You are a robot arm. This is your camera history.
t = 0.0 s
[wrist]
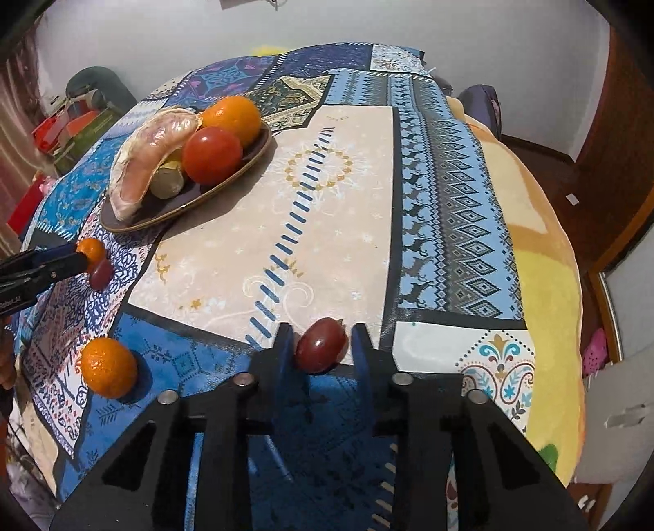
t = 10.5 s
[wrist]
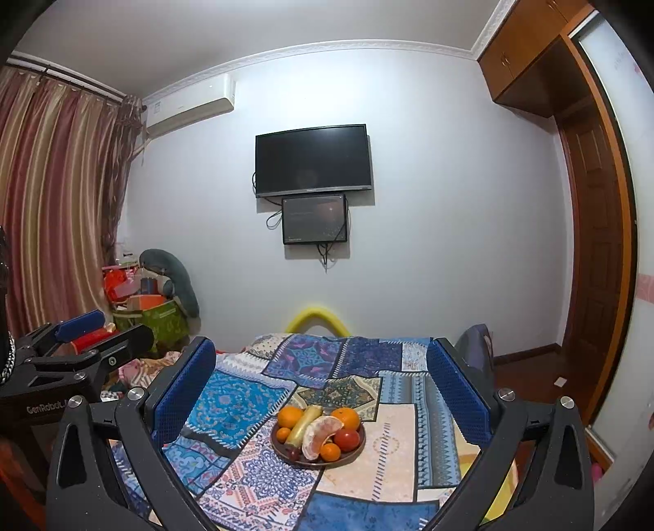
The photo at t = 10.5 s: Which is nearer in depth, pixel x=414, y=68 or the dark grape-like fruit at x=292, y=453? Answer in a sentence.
Of the two, pixel x=414, y=68 and the dark grape-like fruit at x=292, y=453, the one nearest the camera is the dark grape-like fruit at x=292, y=453.

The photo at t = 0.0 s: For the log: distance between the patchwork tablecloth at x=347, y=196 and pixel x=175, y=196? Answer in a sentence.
distance from the patchwork tablecloth at x=347, y=196 to pixel x=175, y=196 is roughly 14.8 cm

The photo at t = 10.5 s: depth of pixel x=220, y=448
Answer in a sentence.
Pixel x=220, y=448 appears at a camera distance of 39.5 cm.

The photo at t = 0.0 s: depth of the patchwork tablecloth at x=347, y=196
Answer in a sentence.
Seen from the camera, the patchwork tablecloth at x=347, y=196 lies at a depth of 17.0 cm.

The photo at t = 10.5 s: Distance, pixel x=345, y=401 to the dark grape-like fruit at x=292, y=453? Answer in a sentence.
As the crow flies, pixel x=345, y=401 to the dark grape-like fruit at x=292, y=453 is 24.3 cm.

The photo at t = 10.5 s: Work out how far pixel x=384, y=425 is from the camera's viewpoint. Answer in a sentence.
The image puts pixel x=384, y=425 at a depth of 46.6 cm.

